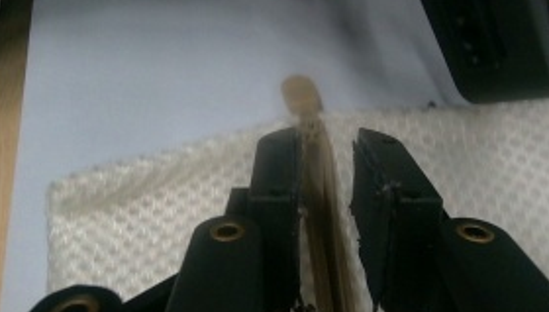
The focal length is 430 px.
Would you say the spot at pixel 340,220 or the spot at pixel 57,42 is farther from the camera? The spot at pixel 57,42.
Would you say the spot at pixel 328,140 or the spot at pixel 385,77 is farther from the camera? The spot at pixel 385,77.
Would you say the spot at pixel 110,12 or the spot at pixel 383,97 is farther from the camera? The spot at pixel 110,12.
